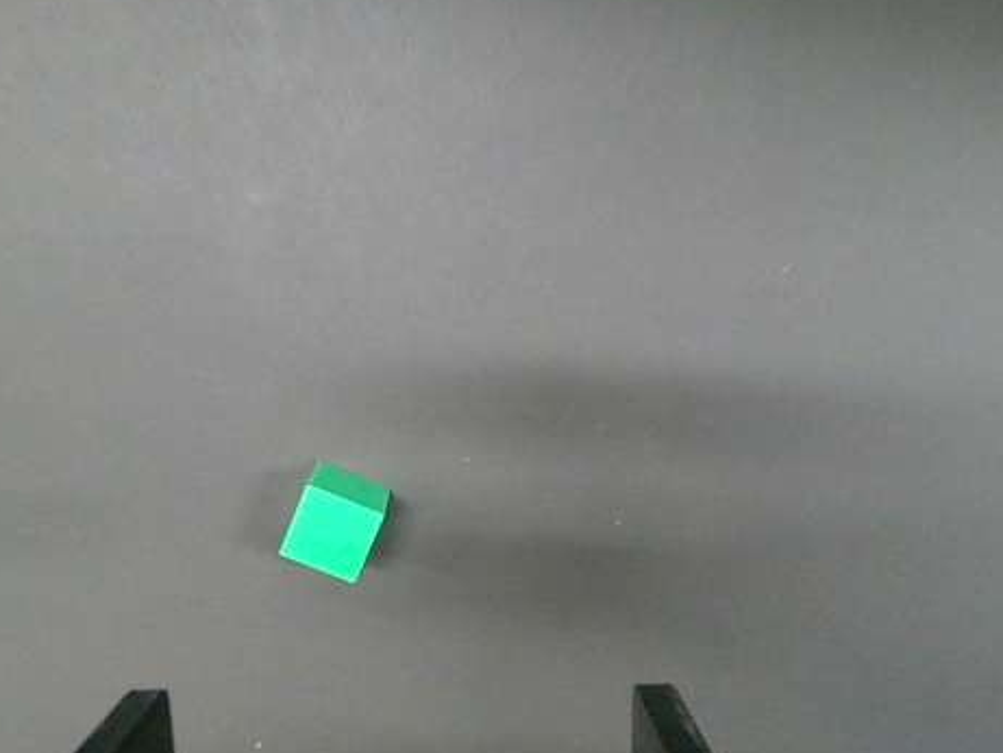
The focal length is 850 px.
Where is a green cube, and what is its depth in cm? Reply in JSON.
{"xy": [333, 523], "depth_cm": 35.7}
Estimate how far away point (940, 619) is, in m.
0.406
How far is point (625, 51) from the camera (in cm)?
34.4
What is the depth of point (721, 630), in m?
0.406
